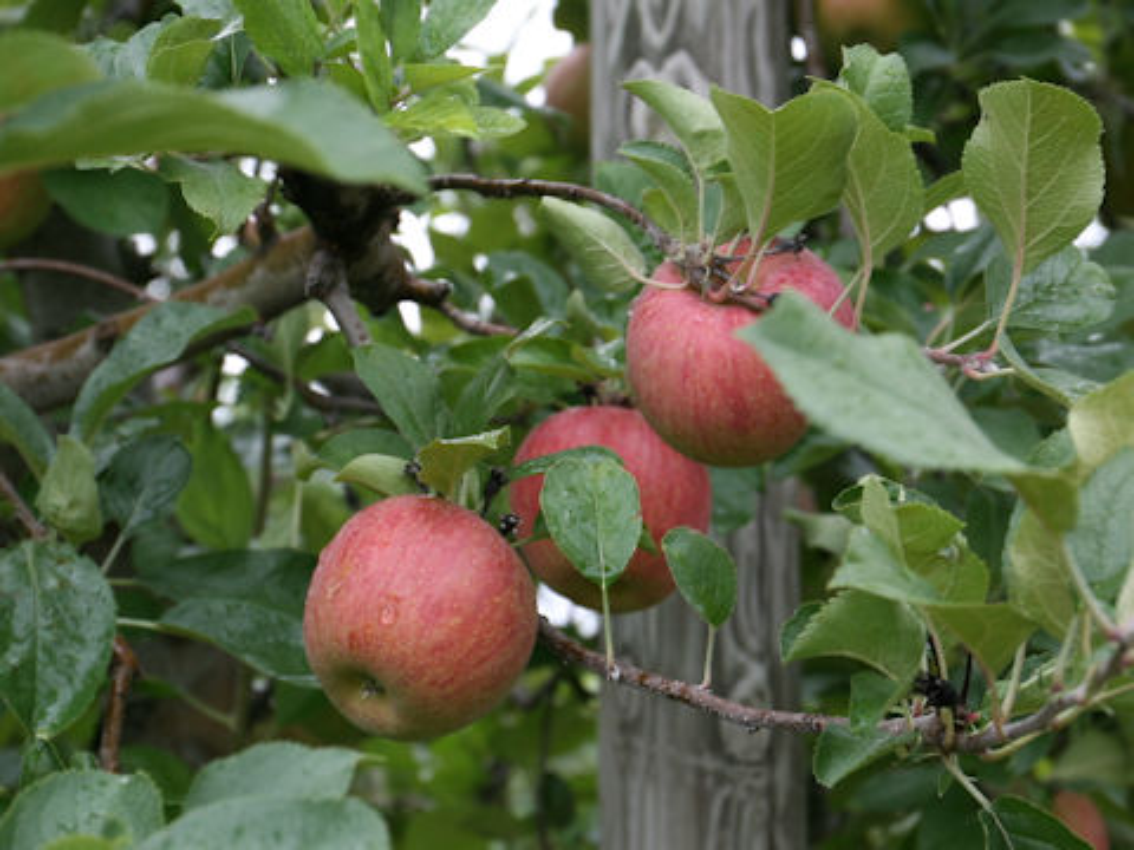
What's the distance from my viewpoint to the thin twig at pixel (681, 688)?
0.621 metres.

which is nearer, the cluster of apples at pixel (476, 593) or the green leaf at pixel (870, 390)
The green leaf.

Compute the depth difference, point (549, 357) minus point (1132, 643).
0.191 metres.

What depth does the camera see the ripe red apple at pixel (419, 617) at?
0.614 metres.

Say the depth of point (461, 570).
0.623 metres.

